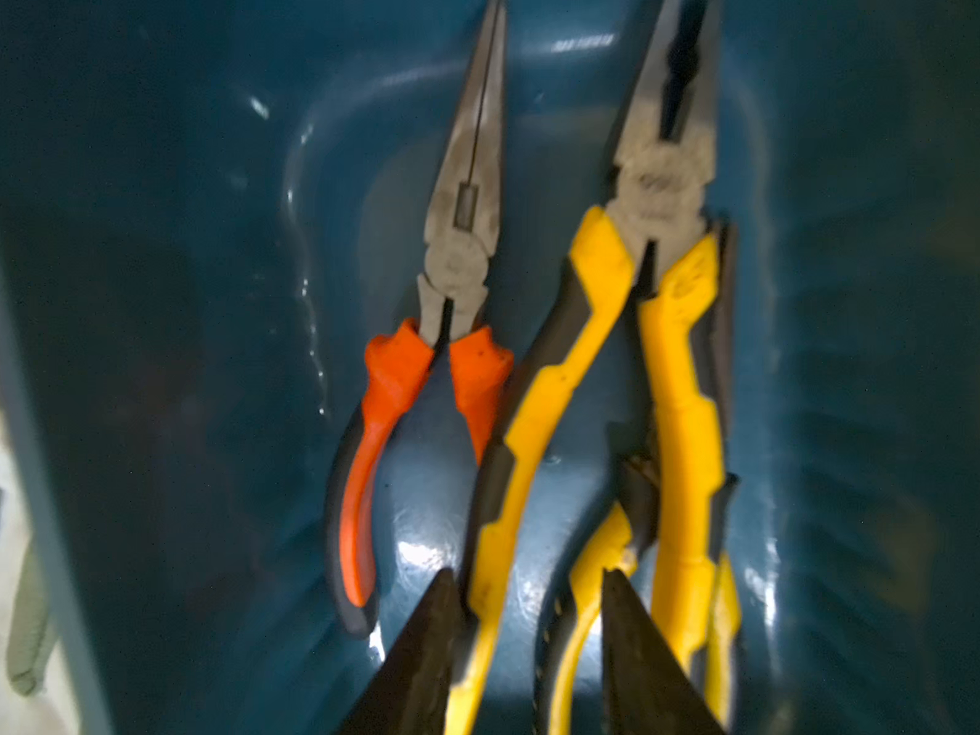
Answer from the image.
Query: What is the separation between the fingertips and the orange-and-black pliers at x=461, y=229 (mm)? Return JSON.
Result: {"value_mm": 82}
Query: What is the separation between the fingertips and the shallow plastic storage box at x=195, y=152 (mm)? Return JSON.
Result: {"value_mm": 116}
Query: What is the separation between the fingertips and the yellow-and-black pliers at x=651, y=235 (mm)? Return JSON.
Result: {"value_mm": 81}
